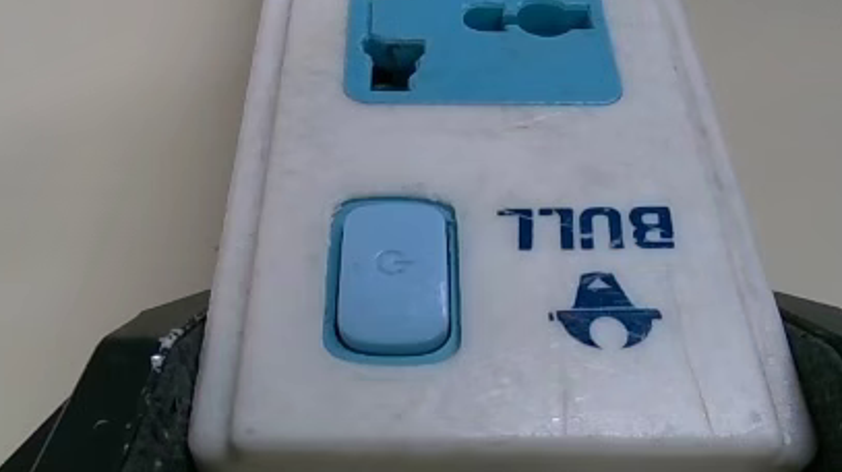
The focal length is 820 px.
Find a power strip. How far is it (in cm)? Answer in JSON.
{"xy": [495, 346], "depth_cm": 7.5}
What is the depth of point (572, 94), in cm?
9.5
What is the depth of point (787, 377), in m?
0.07
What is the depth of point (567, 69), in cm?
9.8
